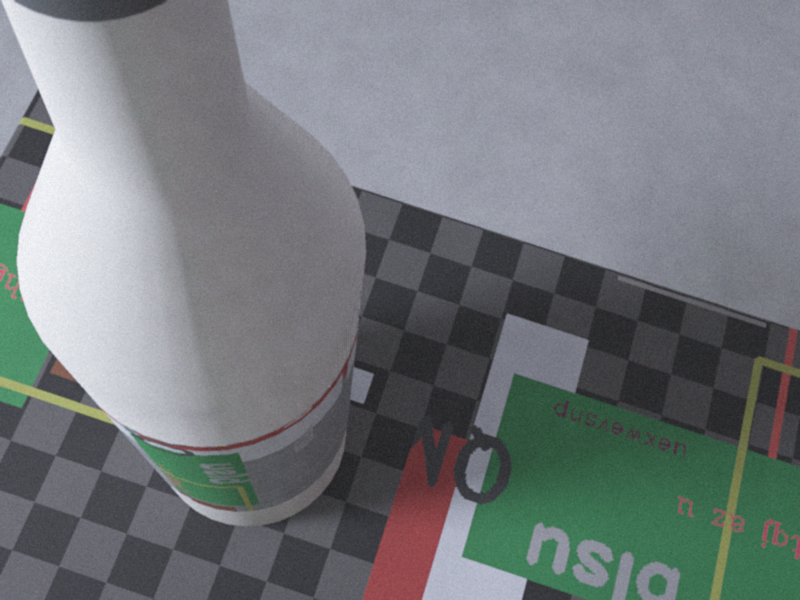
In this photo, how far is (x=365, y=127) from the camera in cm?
115.5

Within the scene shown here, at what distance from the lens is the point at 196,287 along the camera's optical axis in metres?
0.171

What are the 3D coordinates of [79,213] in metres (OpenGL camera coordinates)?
(-0.055, 0.015, -0.163)

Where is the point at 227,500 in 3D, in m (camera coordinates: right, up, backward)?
(-0.056, -0.066, -0.307)

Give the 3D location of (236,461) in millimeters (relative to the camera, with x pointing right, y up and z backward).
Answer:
(-43, -43, -249)

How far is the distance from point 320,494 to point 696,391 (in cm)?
16.6

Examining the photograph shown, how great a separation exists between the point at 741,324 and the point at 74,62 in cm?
35.5

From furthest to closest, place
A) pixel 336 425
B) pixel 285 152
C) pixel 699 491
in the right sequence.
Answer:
1. pixel 699 491
2. pixel 336 425
3. pixel 285 152

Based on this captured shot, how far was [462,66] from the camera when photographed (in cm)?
119.8

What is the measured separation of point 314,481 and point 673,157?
949 mm

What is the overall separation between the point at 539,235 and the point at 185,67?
1014 millimetres

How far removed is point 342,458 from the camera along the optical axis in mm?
381

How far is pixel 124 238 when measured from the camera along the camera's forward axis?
0.161 meters

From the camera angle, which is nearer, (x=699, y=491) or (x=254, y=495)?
(x=254, y=495)

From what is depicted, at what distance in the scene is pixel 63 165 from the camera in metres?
0.160

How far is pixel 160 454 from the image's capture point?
0.250 m

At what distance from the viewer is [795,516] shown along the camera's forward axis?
1.270ft

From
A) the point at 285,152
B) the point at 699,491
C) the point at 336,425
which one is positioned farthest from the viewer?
the point at 699,491

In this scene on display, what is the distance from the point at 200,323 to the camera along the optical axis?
177 mm

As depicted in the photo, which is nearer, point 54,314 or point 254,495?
point 54,314

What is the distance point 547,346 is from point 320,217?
0.766 ft

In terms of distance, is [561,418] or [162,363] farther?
[561,418]

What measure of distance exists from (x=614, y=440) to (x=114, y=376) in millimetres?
254
